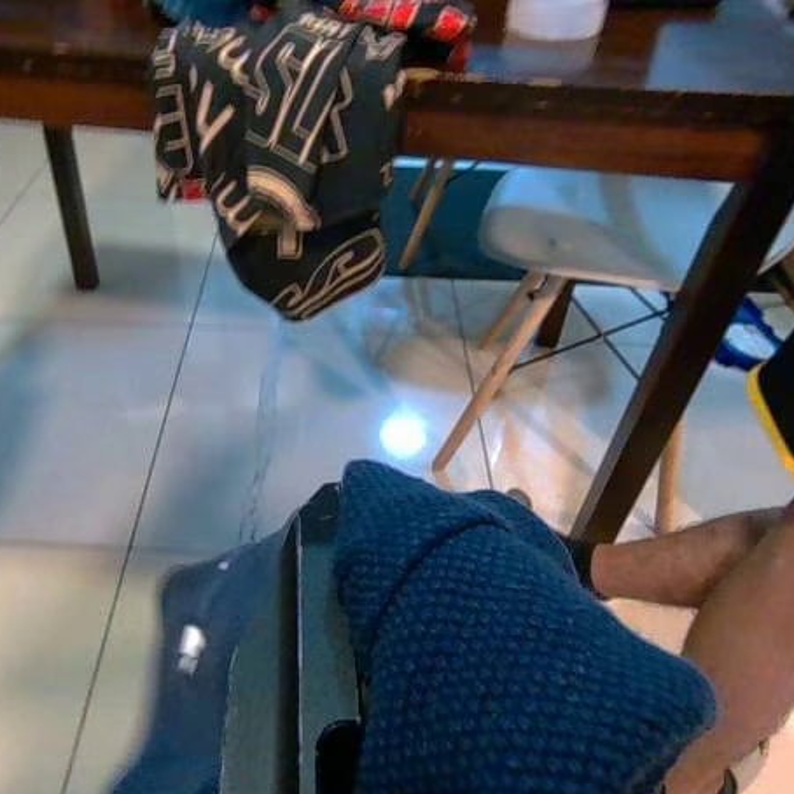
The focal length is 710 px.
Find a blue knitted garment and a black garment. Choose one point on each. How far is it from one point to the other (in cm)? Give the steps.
Blue knitted garment: at (527, 717), depth ~ 6.1 cm
Black garment: at (278, 112), depth ~ 55.1 cm
Difference across the image ~ 26.2 cm
Depth difference = 55.1 - 6.1 = 49.0 cm
Total distance = sqrt(difference across the image**2 + depth difference**2) = sqrt(26.2**2 + 49.0**2) = 55.6 cm
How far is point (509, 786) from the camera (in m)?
0.058
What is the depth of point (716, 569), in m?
0.742
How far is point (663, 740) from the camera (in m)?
0.060
